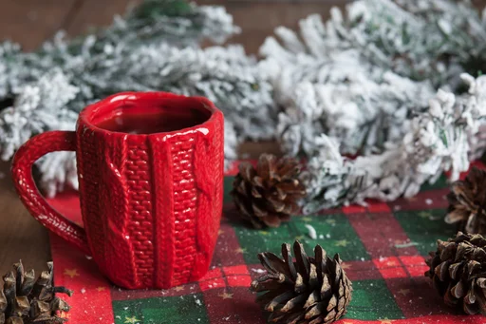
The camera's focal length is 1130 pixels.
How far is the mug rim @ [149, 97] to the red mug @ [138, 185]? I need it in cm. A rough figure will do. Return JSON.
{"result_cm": 8}
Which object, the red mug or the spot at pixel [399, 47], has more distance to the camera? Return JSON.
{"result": "spot at pixel [399, 47]"}
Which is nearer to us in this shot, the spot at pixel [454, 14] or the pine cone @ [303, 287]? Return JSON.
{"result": "pine cone @ [303, 287]"}
